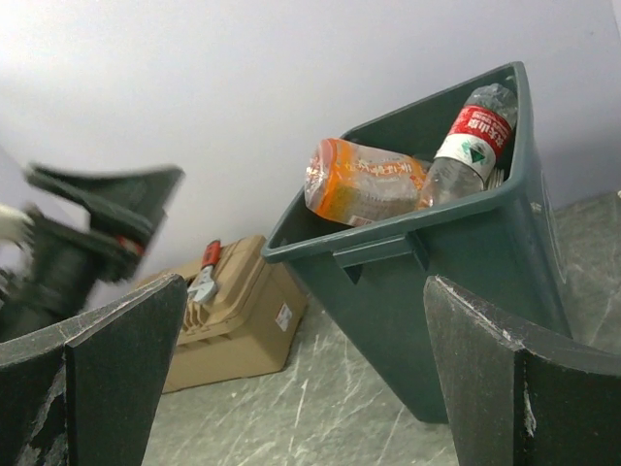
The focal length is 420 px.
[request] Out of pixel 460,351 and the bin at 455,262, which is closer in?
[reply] Pixel 460,351
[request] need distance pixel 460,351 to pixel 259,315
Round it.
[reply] About 72 centimetres
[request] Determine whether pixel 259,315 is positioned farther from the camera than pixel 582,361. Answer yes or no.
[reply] Yes
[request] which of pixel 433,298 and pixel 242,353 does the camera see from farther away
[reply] Pixel 242,353
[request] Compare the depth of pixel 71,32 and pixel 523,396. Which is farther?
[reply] Pixel 71,32
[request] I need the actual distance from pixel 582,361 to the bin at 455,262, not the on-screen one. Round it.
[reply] About 30 centimetres
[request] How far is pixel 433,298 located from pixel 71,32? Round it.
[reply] About 94 centimetres
